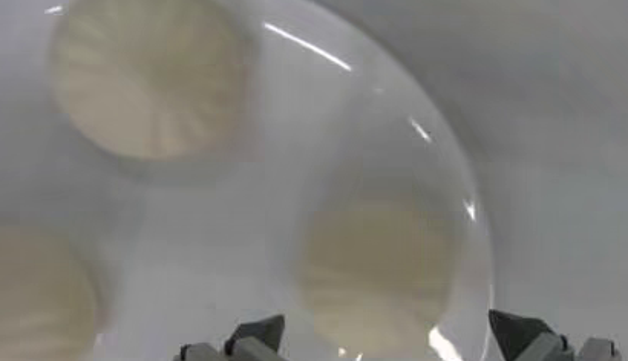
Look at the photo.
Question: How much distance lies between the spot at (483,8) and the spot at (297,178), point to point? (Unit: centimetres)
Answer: ~14.4 centimetres

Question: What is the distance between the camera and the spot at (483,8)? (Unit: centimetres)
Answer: ~28.4 centimetres

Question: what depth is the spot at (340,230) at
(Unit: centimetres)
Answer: ~26.8 centimetres

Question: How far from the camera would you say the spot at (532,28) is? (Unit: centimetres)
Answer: ~28.7 centimetres

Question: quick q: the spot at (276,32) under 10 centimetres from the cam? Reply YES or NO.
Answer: NO

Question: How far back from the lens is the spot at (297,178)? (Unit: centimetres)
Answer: ~26.5 centimetres

